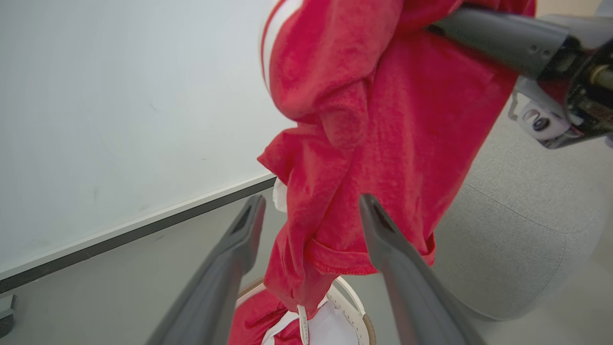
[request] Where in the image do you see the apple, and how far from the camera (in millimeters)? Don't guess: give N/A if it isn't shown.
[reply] N/A
[request] Distance of the basket from the lens? Reply in plain English. Don't guess: give N/A if it isn't shown.
[reply] 425 millimeters.
[request] Checking: how far is the spot at x=103, y=221 from my camera right now? Reply in plain English.
[reply] Close to 628 millimeters.
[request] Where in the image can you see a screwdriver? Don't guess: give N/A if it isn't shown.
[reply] N/A
[request] Which one is deeper in the image, the spot at x=128, y=117 or the spot at x=373, y=168? Reply in plain English.
[reply] The spot at x=128, y=117 is more distant.
